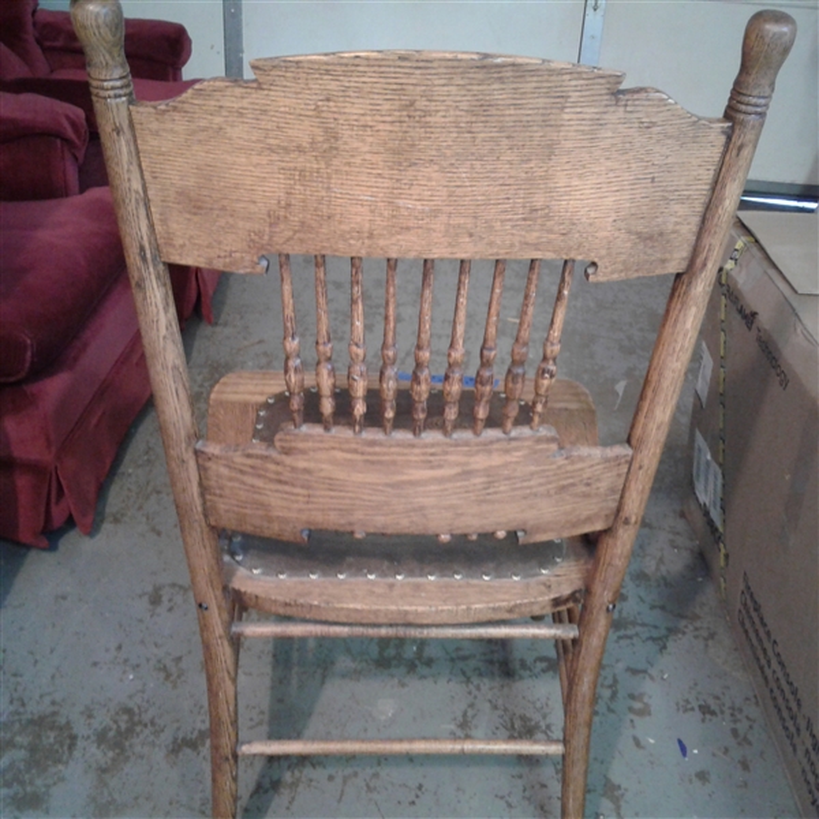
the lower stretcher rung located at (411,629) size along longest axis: 0.33 m
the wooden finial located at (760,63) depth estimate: 0.82 m
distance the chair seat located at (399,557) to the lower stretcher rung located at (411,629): 0.08 m
